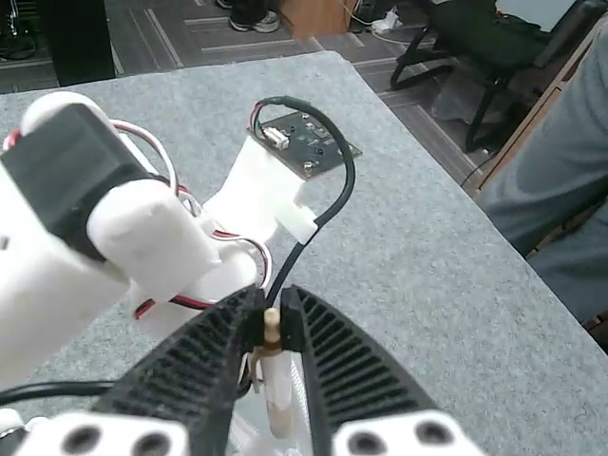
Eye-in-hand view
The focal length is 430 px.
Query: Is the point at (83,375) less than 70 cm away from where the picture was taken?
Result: Yes
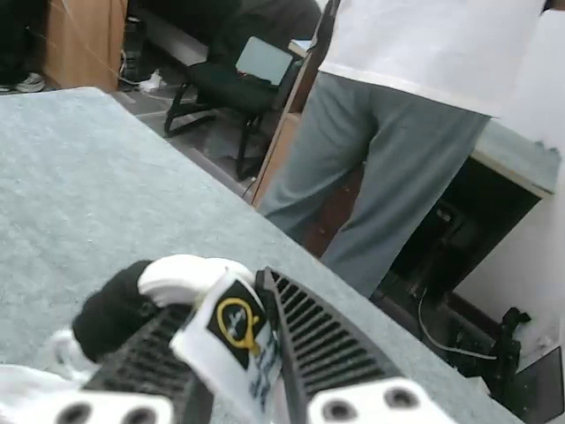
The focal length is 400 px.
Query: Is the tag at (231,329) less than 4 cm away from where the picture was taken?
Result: No
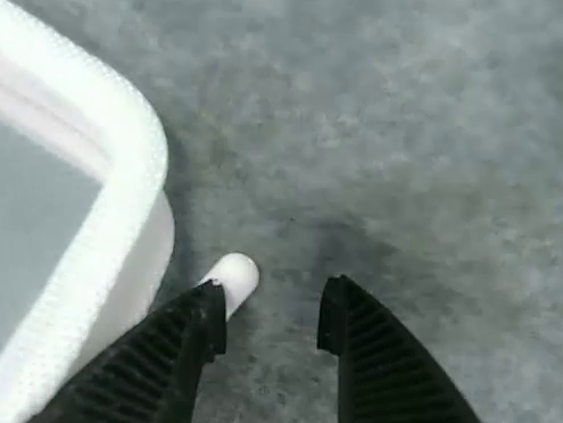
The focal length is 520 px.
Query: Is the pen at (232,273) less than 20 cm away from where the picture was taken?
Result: Yes
